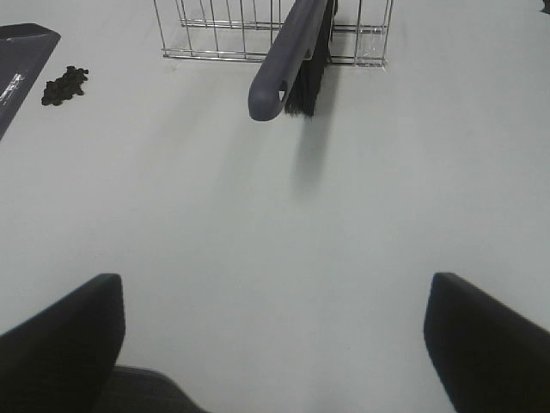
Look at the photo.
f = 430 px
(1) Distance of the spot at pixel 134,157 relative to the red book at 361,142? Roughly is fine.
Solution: not in this picture
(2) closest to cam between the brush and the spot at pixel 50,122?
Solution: the brush
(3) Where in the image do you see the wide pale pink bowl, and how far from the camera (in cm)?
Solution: can't see any wide pale pink bowl
